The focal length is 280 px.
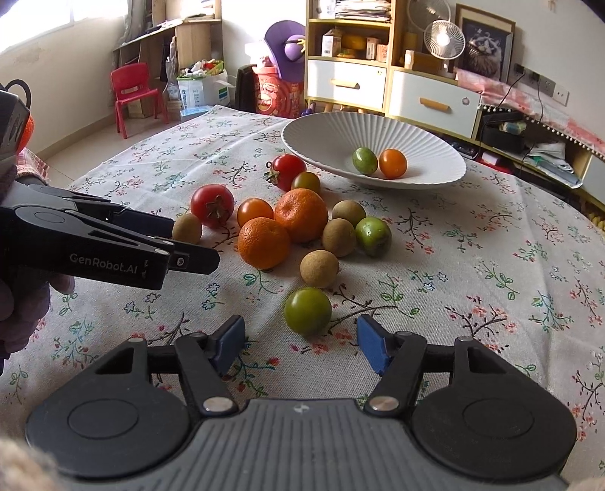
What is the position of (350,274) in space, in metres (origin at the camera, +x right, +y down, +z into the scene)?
(0.034, 0.012, 0.190)

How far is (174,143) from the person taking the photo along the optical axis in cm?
38.8

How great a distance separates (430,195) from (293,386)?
24.0cm

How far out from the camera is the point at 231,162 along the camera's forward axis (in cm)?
31.9

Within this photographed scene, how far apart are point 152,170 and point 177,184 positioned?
73 mm

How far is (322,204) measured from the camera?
8.02 inches

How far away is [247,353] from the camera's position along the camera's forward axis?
147 mm

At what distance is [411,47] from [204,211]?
119.9 cm

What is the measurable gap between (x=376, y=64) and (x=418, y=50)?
0.233m

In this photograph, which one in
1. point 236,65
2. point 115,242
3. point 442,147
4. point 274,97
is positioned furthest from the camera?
point 236,65

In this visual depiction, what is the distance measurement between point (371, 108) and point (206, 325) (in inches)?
45.11

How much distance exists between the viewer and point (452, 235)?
22.1 centimetres

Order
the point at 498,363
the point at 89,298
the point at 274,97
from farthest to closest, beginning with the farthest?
the point at 274,97, the point at 89,298, the point at 498,363

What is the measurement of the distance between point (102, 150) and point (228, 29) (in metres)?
1.088

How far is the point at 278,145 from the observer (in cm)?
35.3

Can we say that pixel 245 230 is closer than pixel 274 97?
Yes

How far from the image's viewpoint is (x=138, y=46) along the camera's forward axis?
1441 millimetres

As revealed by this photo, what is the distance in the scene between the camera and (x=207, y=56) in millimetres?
1437

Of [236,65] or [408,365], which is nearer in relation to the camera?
[408,365]

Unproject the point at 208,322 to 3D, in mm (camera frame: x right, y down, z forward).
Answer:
(-56, 40, 164)

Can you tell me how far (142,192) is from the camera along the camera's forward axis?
0.281 m

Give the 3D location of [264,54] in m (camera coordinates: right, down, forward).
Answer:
(-0.183, -1.054, 1.180)

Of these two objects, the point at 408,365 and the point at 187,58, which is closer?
the point at 408,365
